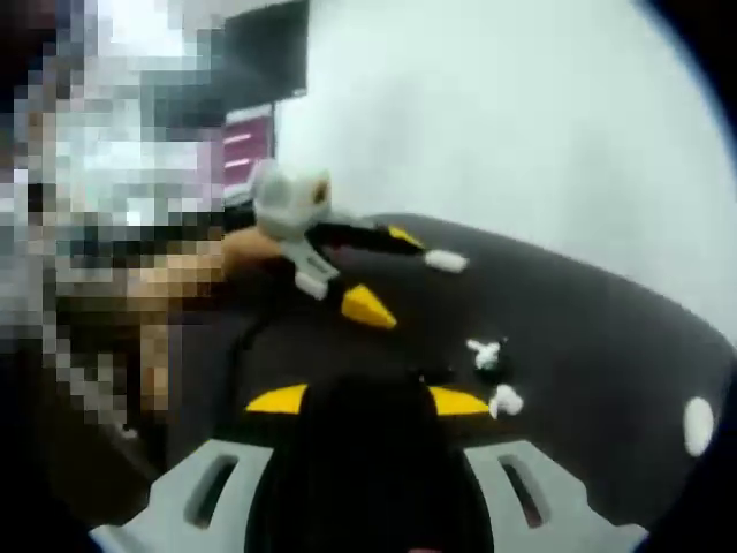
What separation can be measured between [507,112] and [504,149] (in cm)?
10.1

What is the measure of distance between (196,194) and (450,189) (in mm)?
831

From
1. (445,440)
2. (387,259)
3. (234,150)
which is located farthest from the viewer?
(234,150)

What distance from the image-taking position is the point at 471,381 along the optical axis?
150mm

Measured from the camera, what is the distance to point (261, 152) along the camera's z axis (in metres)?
0.60

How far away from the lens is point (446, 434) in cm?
6.7

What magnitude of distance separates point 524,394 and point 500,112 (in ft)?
2.03

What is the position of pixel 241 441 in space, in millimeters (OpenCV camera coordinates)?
(-42, 54, 59)

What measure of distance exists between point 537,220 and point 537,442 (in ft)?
1.73

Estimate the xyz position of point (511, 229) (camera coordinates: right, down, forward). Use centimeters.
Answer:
(36.2, -12.4, 53.1)

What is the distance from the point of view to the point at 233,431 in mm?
64

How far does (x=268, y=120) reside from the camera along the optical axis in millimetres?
560

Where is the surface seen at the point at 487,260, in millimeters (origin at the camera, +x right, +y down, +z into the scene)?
(202, -30, 378)

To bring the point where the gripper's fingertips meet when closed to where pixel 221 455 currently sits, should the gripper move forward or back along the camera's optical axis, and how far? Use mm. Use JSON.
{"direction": "back", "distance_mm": 78}

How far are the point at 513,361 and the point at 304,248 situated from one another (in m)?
0.22

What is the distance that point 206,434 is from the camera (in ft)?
0.34

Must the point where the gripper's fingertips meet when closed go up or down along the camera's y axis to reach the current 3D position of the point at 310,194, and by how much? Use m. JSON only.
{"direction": "up", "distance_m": 0.138}

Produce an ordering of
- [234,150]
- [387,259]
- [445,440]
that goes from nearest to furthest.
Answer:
[445,440]
[387,259]
[234,150]

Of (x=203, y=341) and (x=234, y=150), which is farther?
(x=234, y=150)

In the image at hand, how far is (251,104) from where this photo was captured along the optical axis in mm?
508

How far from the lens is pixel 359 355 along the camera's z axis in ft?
0.60

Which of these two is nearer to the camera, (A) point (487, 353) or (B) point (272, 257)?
(A) point (487, 353)

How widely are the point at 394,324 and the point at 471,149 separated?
57.5 centimetres

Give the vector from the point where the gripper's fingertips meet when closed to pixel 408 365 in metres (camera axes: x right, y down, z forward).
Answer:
(0.018, 0.009, 0.044)

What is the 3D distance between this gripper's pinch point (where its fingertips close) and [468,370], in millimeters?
72

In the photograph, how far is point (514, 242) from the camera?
499 mm

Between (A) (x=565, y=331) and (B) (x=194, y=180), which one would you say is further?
(B) (x=194, y=180)
